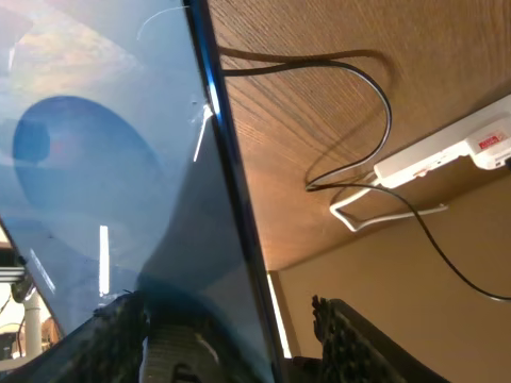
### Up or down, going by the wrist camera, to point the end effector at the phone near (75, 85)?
Up.

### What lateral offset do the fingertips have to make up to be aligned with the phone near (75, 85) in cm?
3.2 cm left.

